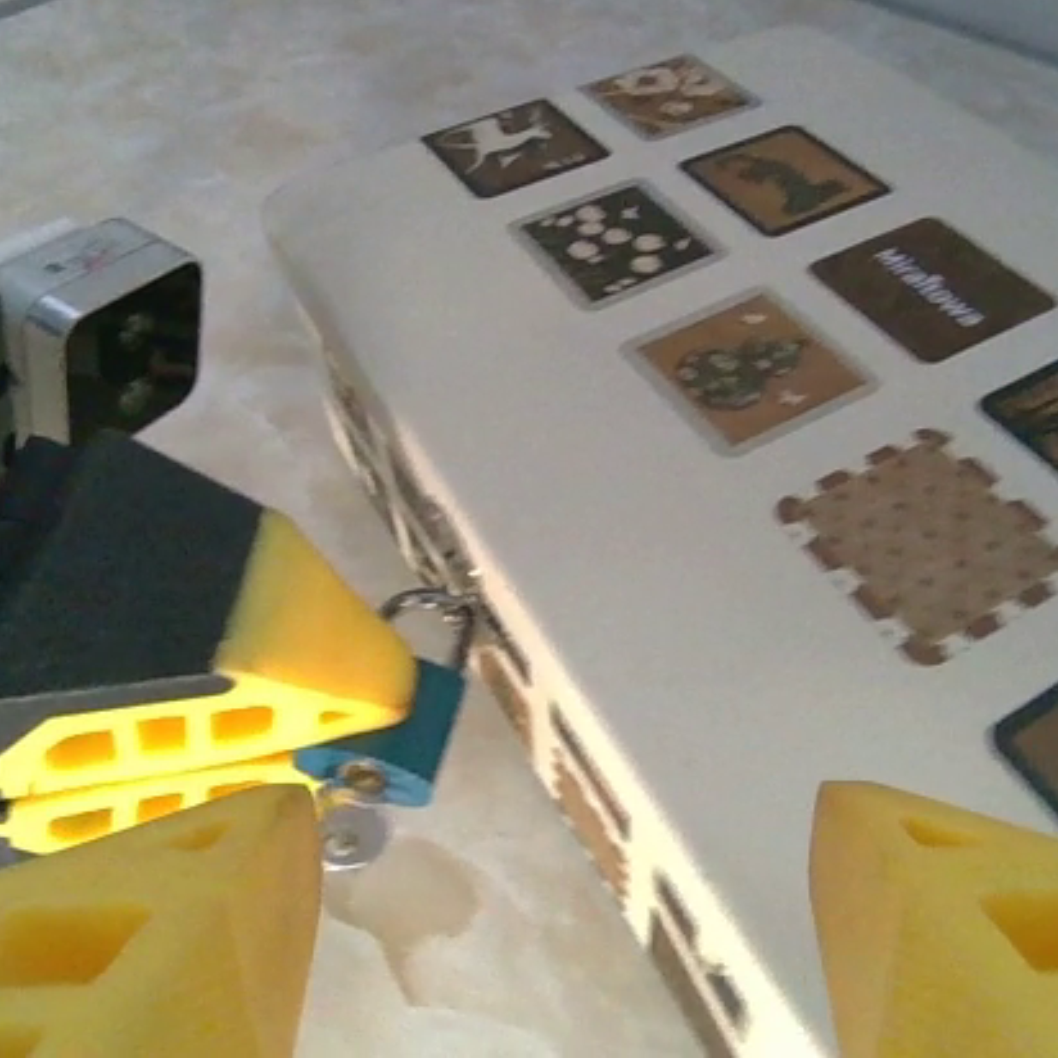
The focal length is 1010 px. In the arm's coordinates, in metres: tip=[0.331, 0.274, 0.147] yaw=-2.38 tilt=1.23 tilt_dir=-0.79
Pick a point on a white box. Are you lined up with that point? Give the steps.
White box: pixel (586, 404)
Going straight down, the gripper lands at: (589, 1002)
Offset right in the image ≈ 0.002 m
Offset up in the image ≈ 0.109 m
Image right, in the arm's axes = (cos(yaw), sin(yaw)) = (cos(-2.38), sin(-2.38)) = (-0.724, -0.690)
Image up, in the arm's axes = (-sin(yaw), cos(yaw)) = (0.690, -0.724)
Move = offset right × image right + offset up × image up = 0.002 × (-0.724, -0.690) + 0.109 × (0.690, -0.724) = (0.074, -0.080) m
Goal = tip + move = (0.331, 0.274) + (0.074, -0.080) = (0.405, 0.194) m
Distance to move = √(0.074² + (-0.080)²) = 0.109 m
Lined up (within 0.02 m)? 0.109 ≥ 0.02, so no
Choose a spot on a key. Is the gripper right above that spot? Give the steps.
Key: pixel (342, 841)
Going straight down, the gripper lands at: (589, 1002)
Offset right in the image ≈ -0.058 m
Offset up in the image ≈ 0.058 m
Image right, in the arm's axes = (cos(yaw), sin(yaw)) = (cos(-2.38), sin(-2.38)) = (-0.724, -0.690)
Image up, in the arm's axes = (-sin(yaw), cos(yaw)) = (0.690, -0.724)
Move = offset right × image right + offset up × image up = -0.058 × (-0.724, -0.690) + 0.058 × (0.690, -0.724) = (0.082, -0.002) m
Goal = tip + move = (0.331, 0.274) + (0.082, -0.002) = (0.413, 0.272) m
Distance to move = √(0.082² + (-0.002)²) = 0.082 m
Lined up (within 0.02 m)? 0.082 ≥ 0.02, so no
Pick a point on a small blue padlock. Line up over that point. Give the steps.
Small blue padlock: pixel (424, 745)
Going straight down, the gripper lands at: (589, 1002)
Offset right in the image ≈ -0.027 m
Offset up in the image ≈ 0.042 m
Image right, in the arm's axes = (cos(yaw), sin(yaw)) = (cos(-2.38), sin(-2.38)) = (-0.724, -0.690)
Image up, in the arm's axes = (-sin(yaw), cos(yaw)) = (0.690, -0.724)
Move = offset right × image right + offset up × image up = -0.027 × (-0.724, -0.690) + 0.042 × (0.690, -0.724) = (0.049, -0.012) m
Goal = tip + move = (0.331, 0.274) + (0.049, -0.012) = (0.380, 0.262) m
Distance to move = √(0.049² + (-0.012)²) = 0.050 m
Lined up before moving (within 0.02 m)? 0.050 ≥ 0.02, so no
